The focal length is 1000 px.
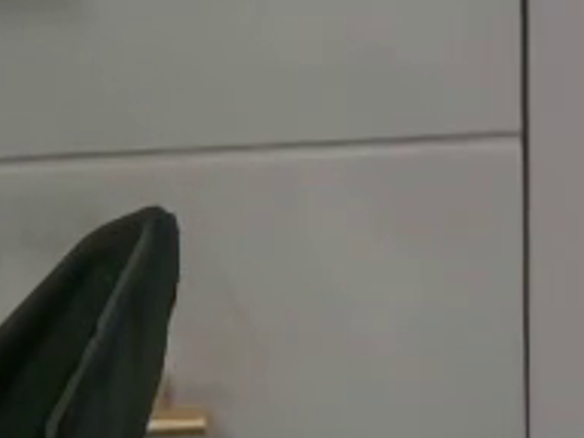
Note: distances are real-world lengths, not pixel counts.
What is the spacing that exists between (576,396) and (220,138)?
0.203 meters

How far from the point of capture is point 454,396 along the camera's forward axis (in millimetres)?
439

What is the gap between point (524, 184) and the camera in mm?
356

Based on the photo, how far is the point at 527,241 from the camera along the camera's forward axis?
0.374 meters

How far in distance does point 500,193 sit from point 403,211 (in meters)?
0.037

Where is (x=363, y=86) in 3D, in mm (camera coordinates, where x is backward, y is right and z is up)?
(-334, 25, 43)

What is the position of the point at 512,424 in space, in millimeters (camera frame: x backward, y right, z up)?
(-451, 103, -96)

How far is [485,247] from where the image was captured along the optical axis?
37.6 centimetres

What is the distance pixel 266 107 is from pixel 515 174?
0.090 m

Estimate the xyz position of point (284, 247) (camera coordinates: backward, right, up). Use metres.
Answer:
(-0.385, -0.001, -0.011)

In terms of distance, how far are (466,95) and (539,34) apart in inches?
1.29

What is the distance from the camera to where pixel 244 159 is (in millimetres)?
358

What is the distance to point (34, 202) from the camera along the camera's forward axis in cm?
37.9

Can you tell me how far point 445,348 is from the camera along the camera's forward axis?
1.370ft

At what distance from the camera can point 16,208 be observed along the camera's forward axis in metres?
0.382

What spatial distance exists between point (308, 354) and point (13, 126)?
148mm

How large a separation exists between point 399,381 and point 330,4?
18.5cm

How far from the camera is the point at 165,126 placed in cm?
35.3
